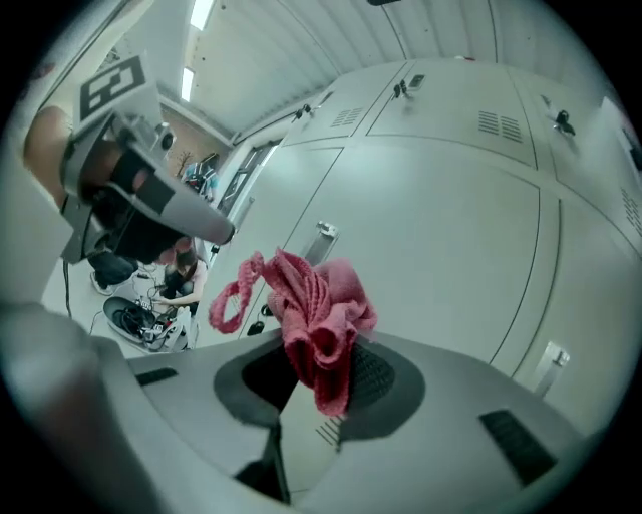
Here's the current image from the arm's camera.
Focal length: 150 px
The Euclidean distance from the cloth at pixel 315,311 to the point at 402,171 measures 0.193 meters.
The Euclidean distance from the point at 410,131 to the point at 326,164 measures 0.149 meters.
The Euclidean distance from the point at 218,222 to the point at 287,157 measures 0.327 meters.
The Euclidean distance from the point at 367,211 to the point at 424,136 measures 0.148 meters.
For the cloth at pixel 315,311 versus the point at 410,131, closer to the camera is the cloth at pixel 315,311.
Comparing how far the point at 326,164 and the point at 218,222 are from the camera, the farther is the point at 326,164.
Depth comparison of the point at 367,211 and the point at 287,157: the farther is the point at 287,157.
